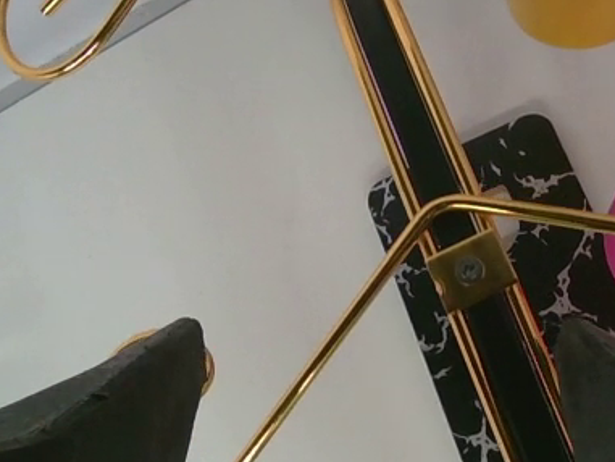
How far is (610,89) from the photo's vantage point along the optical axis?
42.5 centimetres

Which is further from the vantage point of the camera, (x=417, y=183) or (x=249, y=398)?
(x=249, y=398)

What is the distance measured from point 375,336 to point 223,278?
0.444ft

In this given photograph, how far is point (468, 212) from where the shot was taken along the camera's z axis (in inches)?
6.32

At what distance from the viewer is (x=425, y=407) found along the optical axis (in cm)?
43.0

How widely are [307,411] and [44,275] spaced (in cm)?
27.6

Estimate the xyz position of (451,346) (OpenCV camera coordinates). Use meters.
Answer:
(0.097, 0.078, 0.414)

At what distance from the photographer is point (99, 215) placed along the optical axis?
0.57 m

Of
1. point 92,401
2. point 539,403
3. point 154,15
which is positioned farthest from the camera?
point 154,15

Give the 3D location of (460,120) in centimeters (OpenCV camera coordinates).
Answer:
(11.4, -8.2, 46.3)

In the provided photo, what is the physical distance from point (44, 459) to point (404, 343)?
0.38 meters

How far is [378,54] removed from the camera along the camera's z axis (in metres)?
0.18

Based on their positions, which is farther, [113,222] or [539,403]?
[113,222]

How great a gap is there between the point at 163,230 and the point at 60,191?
0.12m

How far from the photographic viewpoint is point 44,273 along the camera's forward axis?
22.98 inches

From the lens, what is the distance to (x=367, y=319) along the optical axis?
0.46 m

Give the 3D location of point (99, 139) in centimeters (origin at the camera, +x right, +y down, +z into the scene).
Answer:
(-18.4, -8.1, 59.2)

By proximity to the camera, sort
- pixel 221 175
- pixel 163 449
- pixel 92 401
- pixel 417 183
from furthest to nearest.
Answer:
pixel 221 175 > pixel 417 183 > pixel 163 449 > pixel 92 401

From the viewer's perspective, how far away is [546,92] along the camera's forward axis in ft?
1.45

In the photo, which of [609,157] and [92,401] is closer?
[92,401]

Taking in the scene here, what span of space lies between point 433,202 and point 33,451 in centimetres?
11.2

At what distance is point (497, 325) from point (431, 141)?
0.05 metres

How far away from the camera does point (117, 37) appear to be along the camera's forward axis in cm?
59.6
